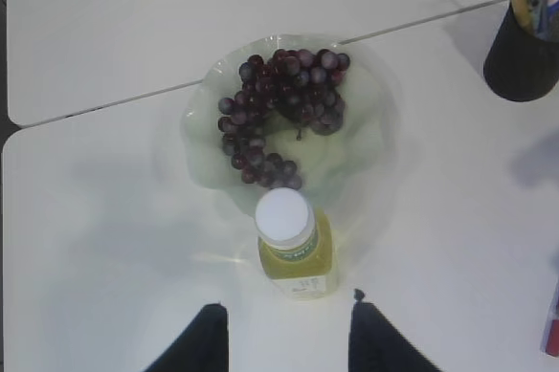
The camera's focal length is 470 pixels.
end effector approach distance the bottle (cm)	19.9
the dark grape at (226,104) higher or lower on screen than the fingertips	higher
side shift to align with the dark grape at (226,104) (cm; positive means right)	-6.4
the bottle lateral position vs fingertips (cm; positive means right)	0.8
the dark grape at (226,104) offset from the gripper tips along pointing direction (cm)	42.8
